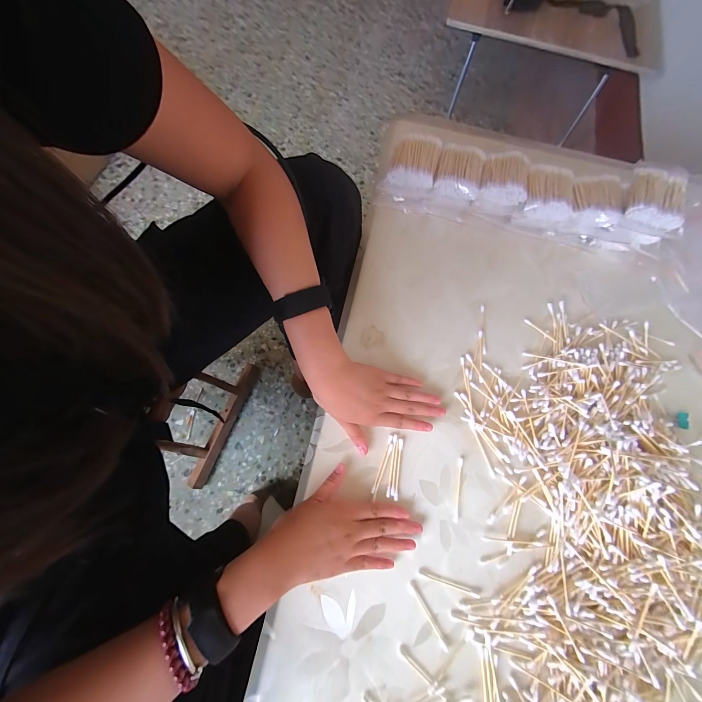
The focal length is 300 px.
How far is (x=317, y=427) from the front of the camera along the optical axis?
363mm

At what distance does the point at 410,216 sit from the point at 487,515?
0.40 meters

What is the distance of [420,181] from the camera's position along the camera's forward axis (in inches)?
16.14

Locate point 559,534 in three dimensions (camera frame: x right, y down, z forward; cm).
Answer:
(23.6, 20.7, 34.1)

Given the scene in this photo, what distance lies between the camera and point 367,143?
3.439 feet

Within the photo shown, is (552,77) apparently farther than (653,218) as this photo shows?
Yes

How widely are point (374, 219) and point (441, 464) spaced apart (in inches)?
13.42

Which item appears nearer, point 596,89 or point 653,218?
point 653,218

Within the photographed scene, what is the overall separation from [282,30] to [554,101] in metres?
1.08

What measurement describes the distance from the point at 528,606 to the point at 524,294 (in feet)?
1.20

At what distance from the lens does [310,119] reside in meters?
1.05

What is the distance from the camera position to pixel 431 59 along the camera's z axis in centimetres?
118.7

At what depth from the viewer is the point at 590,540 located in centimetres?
33.8

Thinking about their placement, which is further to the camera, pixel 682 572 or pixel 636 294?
pixel 636 294

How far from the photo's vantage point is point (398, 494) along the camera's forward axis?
34.6cm

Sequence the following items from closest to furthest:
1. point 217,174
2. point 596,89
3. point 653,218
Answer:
1. point 217,174
2. point 653,218
3. point 596,89

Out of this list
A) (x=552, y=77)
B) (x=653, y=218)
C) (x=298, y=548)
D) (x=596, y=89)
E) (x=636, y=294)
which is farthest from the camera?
(x=552, y=77)

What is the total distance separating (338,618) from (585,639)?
0.25 meters

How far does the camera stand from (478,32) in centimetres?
85.5

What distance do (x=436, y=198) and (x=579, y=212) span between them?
0.611ft

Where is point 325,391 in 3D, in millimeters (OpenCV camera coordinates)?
(-28, 43, 321)

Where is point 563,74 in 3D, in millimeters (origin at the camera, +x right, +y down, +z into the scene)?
(727, -947, 1031)

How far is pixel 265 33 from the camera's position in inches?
45.96
